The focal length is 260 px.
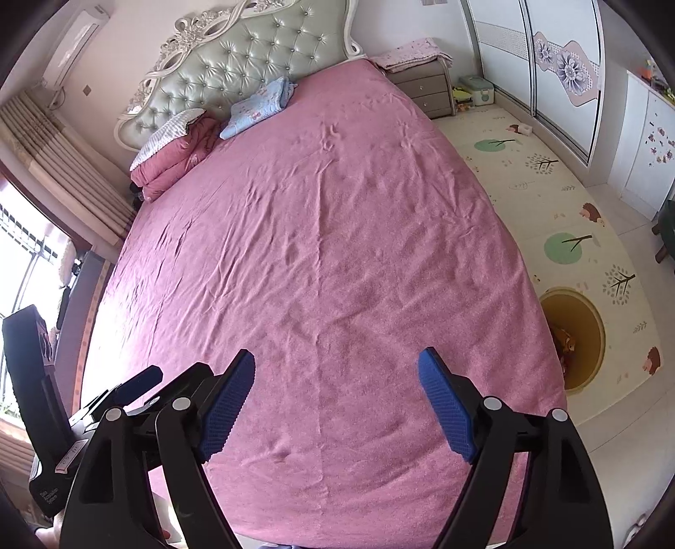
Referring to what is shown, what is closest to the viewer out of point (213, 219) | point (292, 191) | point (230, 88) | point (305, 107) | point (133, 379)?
point (133, 379)

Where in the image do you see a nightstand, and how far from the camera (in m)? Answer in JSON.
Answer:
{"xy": [426, 89], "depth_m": 1.236}

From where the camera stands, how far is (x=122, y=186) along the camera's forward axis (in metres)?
1.699

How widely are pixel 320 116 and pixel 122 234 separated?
197.7 cm

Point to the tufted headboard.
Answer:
(253, 55)

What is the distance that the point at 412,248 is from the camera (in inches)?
18.11

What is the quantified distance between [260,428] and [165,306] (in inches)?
21.94

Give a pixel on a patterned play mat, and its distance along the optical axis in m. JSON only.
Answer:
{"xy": [549, 190], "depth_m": 0.888}

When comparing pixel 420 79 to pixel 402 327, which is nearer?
pixel 402 327

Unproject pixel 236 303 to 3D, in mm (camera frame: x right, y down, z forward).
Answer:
(-237, 45, 581)

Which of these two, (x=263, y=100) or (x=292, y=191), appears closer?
(x=292, y=191)

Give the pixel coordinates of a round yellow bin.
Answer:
(587,304)

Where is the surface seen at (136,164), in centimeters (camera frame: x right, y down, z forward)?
(-137.3, -82.3, 123.8)

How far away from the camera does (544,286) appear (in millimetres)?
749

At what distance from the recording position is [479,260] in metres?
0.401

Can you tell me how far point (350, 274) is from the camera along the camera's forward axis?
48.6 centimetres

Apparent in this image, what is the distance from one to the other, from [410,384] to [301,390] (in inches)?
7.16

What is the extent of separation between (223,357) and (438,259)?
0.482 meters

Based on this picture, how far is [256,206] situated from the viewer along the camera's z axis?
736mm

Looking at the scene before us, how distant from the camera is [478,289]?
378 mm

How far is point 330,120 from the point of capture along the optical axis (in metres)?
0.849
